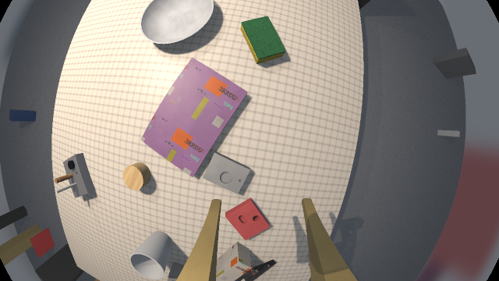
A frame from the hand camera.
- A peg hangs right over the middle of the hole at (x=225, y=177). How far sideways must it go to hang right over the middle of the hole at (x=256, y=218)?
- 0.10 m
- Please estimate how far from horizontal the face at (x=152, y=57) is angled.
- 0°
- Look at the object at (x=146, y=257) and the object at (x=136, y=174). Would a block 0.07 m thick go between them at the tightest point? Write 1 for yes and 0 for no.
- 1
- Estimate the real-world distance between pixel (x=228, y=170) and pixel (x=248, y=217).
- 0.10 m
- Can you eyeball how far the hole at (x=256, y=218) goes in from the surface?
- 0.02 m
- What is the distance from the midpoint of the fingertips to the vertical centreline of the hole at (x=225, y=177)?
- 0.05 m
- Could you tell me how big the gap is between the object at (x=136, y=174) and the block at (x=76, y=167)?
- 0.14 m
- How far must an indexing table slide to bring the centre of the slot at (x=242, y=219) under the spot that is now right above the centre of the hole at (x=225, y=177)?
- 0.09 m
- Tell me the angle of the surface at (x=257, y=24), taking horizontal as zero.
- 0°
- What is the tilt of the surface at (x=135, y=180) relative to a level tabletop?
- 0°
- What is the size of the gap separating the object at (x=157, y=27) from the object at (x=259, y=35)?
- 0.06 m
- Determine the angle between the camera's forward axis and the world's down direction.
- 7°
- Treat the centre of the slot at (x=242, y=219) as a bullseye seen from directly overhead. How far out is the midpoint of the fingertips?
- 0.12 m
